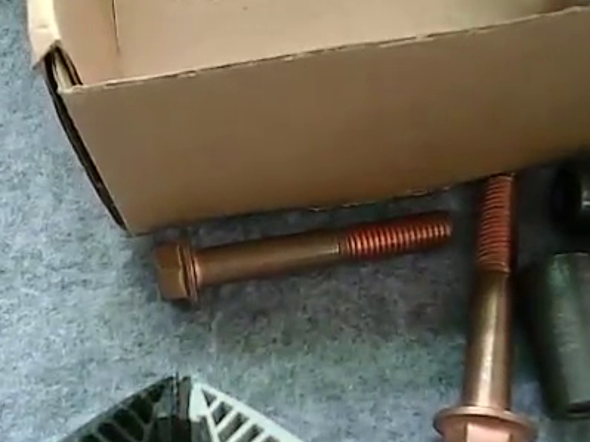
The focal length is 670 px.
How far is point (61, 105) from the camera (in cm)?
11.5
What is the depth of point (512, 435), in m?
0.13
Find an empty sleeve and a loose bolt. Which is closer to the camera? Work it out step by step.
Empty sleeve: at (578, 333), depth: about 13.2 cm
Loose bolt: at (303, 255), depth: about 15.5 cm
Comparison: 13.2 < 15.5
Answer: empty sleeve
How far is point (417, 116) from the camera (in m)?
0.13
